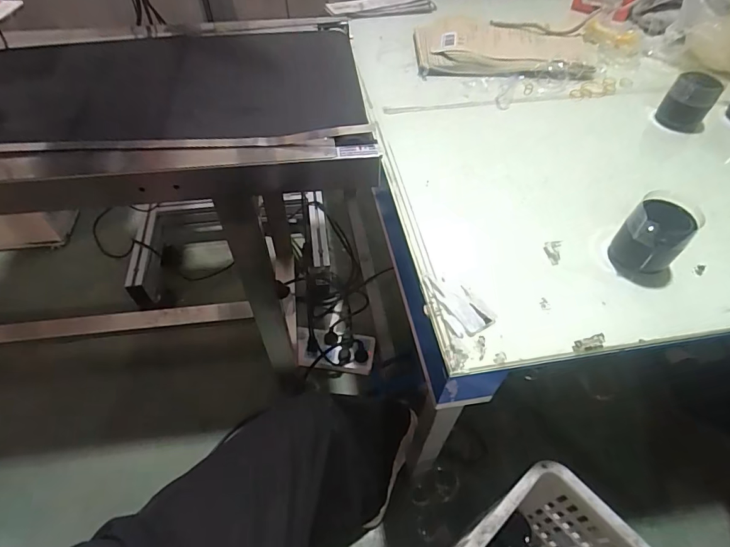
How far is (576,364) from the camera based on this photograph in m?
1.043

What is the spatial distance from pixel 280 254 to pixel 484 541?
0.840 m

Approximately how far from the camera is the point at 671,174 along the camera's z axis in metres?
0.637

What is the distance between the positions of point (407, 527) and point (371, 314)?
0.473 metres

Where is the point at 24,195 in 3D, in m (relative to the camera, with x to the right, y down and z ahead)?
(-0.404, -0.092, 0.510)

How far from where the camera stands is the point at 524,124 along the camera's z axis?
692 mm

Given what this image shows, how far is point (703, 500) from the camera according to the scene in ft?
3.026

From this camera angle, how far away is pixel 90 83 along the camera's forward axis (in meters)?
0.641

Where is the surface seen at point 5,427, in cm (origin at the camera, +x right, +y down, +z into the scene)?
(-79.6, 34.2, 94.8)

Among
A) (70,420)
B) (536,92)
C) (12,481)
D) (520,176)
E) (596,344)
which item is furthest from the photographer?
(70,420)

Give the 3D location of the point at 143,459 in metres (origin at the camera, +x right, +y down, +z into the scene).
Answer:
(-0.487, 0.408, 0.943)

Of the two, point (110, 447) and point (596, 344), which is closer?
point (596, 344)

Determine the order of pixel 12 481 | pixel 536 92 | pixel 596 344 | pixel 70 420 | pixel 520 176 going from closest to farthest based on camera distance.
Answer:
pixel 596 344 < pixel 520 176 < pixel 536 92 < pixel 12 481 < pixel 70 420

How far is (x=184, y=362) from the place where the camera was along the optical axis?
1.090 metres

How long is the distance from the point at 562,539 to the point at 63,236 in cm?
142.2

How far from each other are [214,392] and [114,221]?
0.583 meters

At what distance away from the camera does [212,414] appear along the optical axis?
1.007 meters

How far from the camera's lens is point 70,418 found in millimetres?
982

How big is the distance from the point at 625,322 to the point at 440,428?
0.307 m

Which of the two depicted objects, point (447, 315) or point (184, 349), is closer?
point (447, 315)

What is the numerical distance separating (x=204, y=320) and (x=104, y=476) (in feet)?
1.252

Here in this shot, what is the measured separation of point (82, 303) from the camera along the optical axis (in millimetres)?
1135

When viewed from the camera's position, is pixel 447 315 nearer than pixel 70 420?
Yes
